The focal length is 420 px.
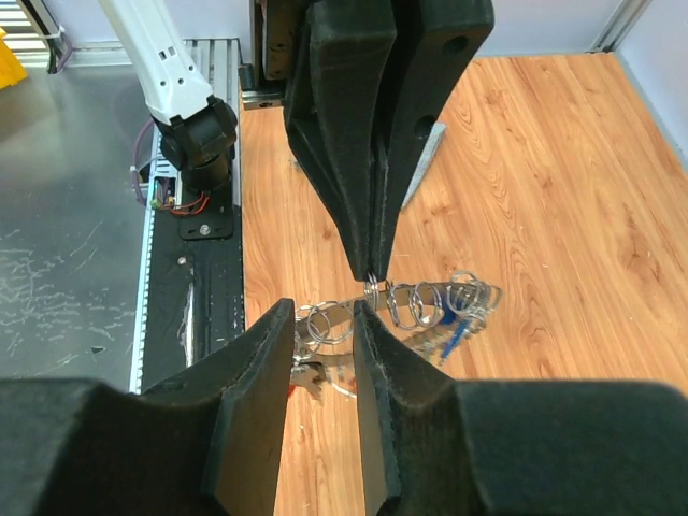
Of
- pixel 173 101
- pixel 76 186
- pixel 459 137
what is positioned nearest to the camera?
pixel 173 101

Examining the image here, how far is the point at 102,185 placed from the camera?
0.591 metres

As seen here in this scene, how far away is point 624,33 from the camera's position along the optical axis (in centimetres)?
79.9

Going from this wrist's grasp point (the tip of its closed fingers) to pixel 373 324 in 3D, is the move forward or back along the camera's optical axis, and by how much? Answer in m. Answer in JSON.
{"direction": "back", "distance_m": 0.032}

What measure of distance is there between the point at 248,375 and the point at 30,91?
804mm

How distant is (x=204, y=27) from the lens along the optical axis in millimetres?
725

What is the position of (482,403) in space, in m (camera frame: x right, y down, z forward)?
(0.011, 0.012, 0.032)

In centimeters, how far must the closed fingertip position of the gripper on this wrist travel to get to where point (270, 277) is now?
40.3

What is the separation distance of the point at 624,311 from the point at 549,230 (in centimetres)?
14.3

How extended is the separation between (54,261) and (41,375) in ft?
0.479

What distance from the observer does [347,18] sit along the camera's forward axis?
0.104 metres

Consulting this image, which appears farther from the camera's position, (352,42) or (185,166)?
(185,166)

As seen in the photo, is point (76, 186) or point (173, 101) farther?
point (76, 186)

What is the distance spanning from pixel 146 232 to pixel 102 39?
398 millimetres

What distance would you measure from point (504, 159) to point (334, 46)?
2.034 feet

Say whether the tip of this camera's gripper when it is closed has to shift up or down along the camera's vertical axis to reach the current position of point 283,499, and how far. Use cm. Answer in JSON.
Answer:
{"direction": "down", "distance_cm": 23.4}

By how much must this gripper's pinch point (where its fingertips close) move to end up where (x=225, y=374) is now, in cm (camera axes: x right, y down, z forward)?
(-1.6, 0.4, -6.7)

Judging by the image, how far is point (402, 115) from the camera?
0.453 ft

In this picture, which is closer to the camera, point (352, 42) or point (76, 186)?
point (352, 42)

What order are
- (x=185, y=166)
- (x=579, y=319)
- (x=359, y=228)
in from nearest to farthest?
1. (x=359, y=228)
2. (x=185, y=166)
3. (x=579, y=319)

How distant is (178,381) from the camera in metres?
0.078

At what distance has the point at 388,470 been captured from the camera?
0.059m

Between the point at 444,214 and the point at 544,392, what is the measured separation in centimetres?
59.1

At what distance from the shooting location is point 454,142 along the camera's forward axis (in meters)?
0.669

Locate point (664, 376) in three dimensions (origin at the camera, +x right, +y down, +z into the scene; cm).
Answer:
(40.3, 15.1, 51.5)

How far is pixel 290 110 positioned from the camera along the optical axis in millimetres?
168

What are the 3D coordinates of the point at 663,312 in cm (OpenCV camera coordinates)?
(43.3, 7.6, 55.5)
